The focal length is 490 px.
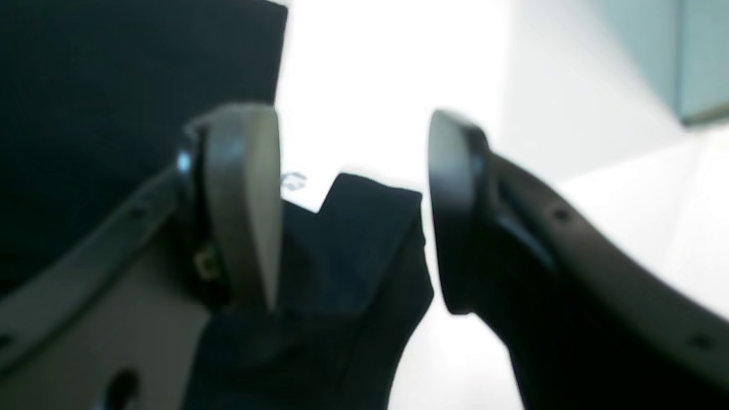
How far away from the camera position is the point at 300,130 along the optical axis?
238mm

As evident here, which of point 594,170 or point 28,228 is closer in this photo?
point 28,228

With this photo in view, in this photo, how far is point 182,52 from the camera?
0.22 m

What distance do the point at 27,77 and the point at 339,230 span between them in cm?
15.2

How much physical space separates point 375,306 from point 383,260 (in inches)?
0.85

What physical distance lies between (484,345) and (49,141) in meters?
0.22

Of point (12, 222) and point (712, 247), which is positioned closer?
point (12, 222)

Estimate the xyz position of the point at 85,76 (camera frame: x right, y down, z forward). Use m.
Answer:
(-0.123, -0.056, 0.209)

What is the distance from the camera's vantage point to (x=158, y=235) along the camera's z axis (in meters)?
0.08

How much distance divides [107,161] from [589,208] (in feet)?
0.82

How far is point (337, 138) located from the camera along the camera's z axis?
0.24 m

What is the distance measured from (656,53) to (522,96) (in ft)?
0.35

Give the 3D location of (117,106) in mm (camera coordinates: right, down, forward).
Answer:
(-109, -43, 211)

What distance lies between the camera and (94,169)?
204mm

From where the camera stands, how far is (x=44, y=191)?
0.20 m

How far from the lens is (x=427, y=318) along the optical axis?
0.25m

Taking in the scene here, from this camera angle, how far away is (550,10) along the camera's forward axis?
289mm

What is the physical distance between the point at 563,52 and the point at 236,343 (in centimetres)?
24.1

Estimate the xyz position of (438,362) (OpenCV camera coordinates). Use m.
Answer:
(0.036, 0.076, 0.248)

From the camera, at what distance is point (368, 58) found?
25.2 centimetres
